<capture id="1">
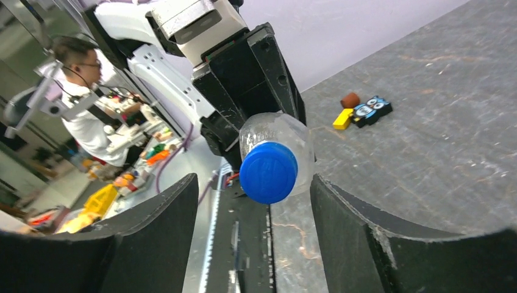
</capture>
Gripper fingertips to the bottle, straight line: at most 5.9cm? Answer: Yes
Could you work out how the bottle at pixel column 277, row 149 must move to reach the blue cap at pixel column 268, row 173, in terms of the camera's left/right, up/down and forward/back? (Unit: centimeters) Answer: Left by 0.4cm, down by 1.2cm, back by 0.1cm
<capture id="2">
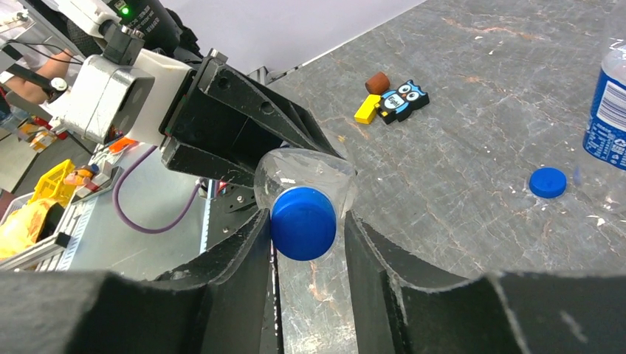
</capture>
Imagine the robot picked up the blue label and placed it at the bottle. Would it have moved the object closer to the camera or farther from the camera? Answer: Closer
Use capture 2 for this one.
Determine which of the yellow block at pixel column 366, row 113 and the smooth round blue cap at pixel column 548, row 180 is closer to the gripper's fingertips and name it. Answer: The smooth round blue cap
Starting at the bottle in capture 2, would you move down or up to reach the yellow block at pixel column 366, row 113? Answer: Up
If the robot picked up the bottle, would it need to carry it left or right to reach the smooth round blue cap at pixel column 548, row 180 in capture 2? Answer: Right
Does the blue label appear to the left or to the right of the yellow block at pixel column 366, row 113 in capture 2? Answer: Right
